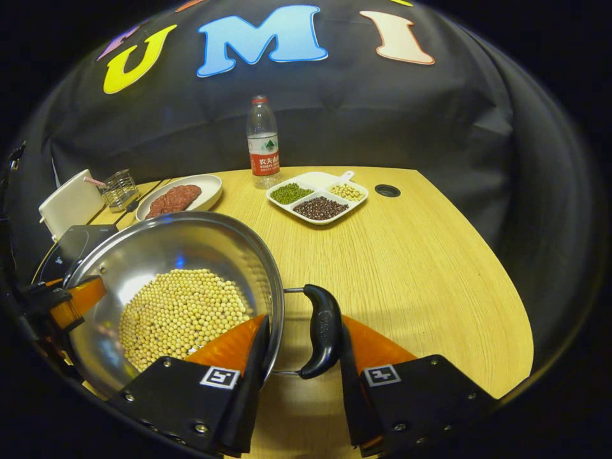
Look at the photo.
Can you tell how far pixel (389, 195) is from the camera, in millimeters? I'd estimate 381 mm.
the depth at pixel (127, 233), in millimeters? I'd estimate 194 mm.
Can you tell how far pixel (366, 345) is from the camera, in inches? It's roughly 3.7 in from the lens.
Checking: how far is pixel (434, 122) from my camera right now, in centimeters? 39.5 cm.
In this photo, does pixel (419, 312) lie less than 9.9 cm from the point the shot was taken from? No.
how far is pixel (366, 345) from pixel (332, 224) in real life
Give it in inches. Around 9.2 in.
